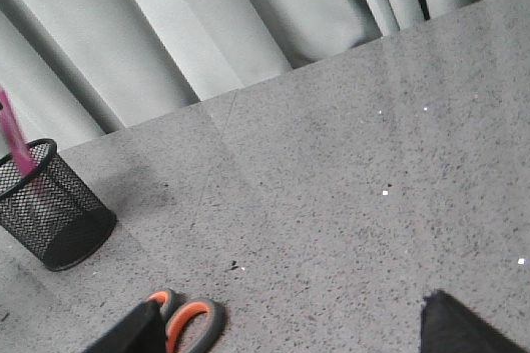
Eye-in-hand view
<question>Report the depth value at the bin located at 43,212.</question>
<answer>Approximately 44.5 centimetres</answer>
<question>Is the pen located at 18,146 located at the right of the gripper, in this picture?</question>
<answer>No</answer>
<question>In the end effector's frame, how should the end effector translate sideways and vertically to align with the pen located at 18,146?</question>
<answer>25.2 centimetres to the left; 4.2 centimetres down</answer>
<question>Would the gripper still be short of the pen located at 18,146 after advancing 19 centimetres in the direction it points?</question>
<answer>Yes</answer>
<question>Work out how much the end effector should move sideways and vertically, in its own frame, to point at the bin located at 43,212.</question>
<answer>22.4 centimetres to the left; 9.5 centimetres down</answer>
